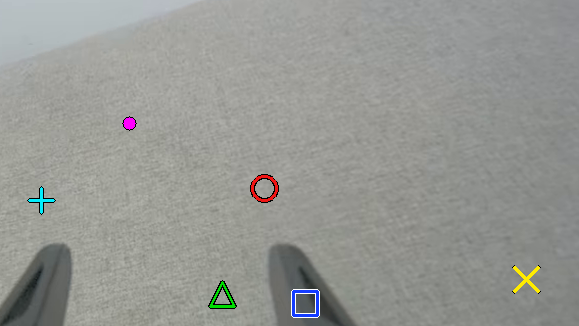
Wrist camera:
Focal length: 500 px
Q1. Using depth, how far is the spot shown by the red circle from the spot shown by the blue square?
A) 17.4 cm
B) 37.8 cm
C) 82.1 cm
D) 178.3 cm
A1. A)

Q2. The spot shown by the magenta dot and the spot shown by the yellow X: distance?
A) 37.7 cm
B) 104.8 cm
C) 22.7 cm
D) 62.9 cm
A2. C)

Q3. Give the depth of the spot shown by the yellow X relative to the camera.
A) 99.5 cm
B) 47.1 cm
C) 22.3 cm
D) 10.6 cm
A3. C)

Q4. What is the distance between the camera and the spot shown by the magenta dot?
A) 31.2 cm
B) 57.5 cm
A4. A)

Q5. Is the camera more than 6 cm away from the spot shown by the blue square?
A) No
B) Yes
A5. B)

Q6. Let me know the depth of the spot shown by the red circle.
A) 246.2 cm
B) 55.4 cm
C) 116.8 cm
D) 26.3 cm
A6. D)

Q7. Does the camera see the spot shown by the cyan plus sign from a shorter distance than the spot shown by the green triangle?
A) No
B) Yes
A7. A)

